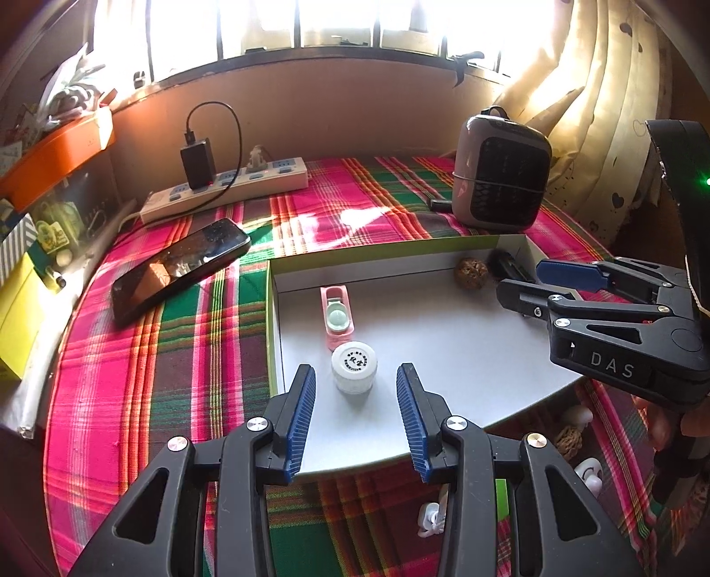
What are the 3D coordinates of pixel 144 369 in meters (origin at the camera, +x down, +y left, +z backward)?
(0.053, 0.163, -0.161)

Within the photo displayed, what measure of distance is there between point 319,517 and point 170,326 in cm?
18.2

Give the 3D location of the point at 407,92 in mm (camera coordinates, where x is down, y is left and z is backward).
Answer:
(-392, -98, -395)

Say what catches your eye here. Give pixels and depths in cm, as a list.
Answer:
- small white jar (354,369): 15.0 cm
- black phone (178,266): 22.3 cm
- grey heater (499,171): 23.3 cm
- charger (197,164): 29.3 cm
- walnut (473,267): 20.5 cm
- pink case (337,316): 17.0 cm

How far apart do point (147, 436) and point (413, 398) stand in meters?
0.174

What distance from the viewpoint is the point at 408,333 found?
19.0 centimetres

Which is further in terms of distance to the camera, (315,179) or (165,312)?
(315,179)

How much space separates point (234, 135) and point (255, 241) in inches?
11.53

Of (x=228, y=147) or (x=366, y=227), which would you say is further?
(x=228, y=147)

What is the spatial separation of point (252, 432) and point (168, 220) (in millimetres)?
366

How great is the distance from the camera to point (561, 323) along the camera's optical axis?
0.293ft

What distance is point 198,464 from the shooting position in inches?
2.38

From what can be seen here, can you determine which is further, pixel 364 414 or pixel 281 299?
pixel 281 299

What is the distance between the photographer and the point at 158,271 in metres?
0.220

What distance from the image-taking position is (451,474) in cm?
6.1

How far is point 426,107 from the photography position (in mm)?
420

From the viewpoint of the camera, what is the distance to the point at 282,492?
0.118 m

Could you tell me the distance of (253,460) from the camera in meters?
0.062
